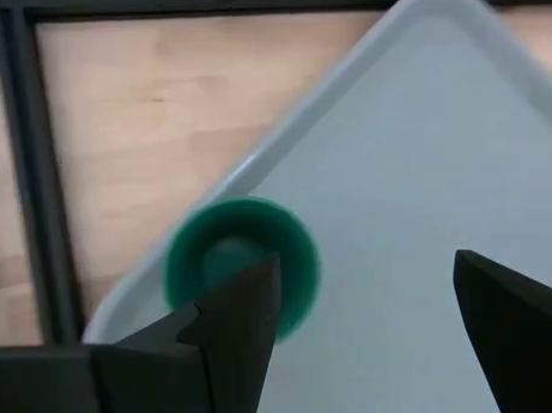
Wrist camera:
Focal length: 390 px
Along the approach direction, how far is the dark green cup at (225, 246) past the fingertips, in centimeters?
Something like 16.7 centimeters.

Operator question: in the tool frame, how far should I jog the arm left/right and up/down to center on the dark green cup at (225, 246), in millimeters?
Shift 91 millimeters to the left and 76 millimeters down.

